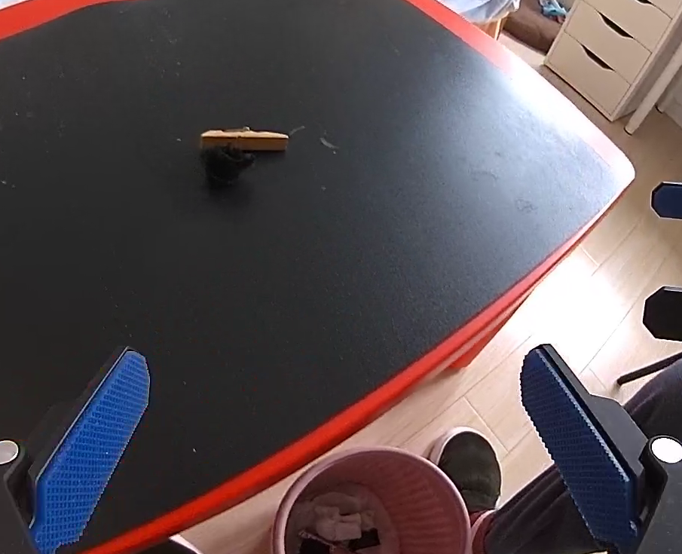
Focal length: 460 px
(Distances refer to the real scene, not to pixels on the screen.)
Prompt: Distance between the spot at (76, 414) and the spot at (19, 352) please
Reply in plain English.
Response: Straight-line distance, the spot at (76, 414) to the spot at (19, 352): 6.2 inches.

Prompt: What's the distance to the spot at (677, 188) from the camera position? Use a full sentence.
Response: The spot at (677, 188) lies at roughly 7.3 inches from the camera.

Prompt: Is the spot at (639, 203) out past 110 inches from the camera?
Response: Nope

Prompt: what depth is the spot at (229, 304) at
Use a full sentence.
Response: The depth of the spot at (229, 304) is 9.3 inches.

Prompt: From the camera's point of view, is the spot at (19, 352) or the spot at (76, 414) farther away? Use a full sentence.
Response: Measured from the camera, the farther of the spot at (76, 414) and the spot at (19, 352) is the spot at (19, 352).

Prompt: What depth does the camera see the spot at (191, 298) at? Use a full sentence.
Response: The spot at (191, 298) appears at a camera distance of 9.2 inches.

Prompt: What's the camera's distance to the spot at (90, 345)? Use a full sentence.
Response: The spot at (90, 345) appears at a camera distance of 8.1 inches.

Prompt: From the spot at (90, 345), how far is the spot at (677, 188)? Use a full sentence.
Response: The real-world distance between the spot at (90, 345) and the spot at (677, 188) is approximately 12.0 inches.

